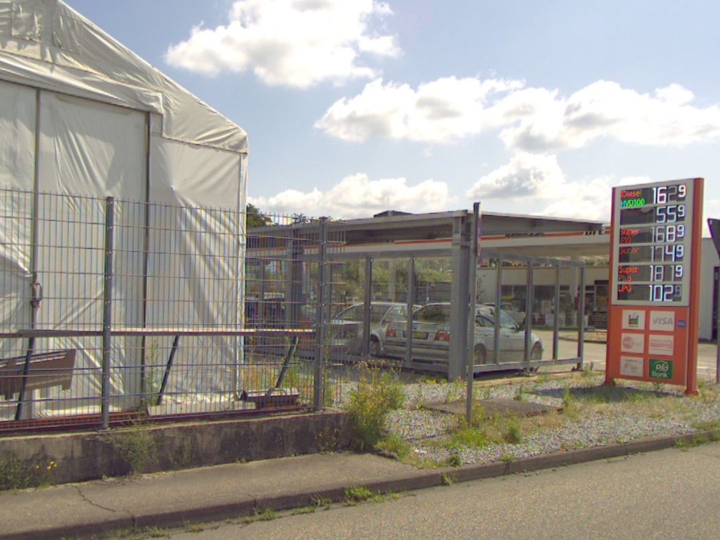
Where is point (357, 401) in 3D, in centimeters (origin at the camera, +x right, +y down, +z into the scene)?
(-4, 131, 740)

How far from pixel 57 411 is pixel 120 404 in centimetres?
76

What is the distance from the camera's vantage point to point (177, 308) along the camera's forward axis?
7.35 meters

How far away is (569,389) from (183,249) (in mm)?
7624

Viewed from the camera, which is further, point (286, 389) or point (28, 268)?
point (286, 389)

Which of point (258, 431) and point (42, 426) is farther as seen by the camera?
point (258, 431)

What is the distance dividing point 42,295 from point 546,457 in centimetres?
535

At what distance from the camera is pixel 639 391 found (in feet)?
39.6

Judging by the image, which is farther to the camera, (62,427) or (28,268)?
(28,268)

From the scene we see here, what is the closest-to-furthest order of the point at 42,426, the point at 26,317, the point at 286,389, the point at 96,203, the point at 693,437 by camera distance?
the point at 42,426
the point at 26,317
the point at 96,203
the point at 286,389
the point at 693,437

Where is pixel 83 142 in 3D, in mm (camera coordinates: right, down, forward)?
(-2670, -1199, 6561)

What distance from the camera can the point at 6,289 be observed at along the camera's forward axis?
5.98 metres

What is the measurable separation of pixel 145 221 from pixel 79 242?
0.79 metres

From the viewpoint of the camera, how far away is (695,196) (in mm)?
13343

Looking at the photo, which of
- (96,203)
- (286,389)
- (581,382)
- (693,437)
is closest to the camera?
(96,203)

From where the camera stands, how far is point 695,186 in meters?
13.4

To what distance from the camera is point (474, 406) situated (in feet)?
27.7

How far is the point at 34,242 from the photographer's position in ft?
20.3

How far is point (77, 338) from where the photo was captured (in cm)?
651

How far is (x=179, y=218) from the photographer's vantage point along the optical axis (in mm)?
7334

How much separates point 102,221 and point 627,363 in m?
10.8

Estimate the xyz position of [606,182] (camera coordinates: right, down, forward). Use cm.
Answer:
(445, -153, 1422)

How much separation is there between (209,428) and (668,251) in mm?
9921
